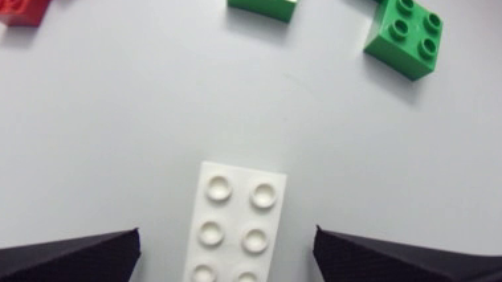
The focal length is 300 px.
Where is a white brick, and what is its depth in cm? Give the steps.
Pixel: (237, 273)
Edges: (187, 240), (272, 255)
Size in the image = √((272 - 187)² + (255 - 240)²) = 86 px
Physical size ≈ 3.1 cm
Distance = focal length × physical size / size in the image = 300 × 3.1 / 86 = 10.8 cm
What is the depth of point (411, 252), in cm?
6.5
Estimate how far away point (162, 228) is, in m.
0.12
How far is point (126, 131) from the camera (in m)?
0.13
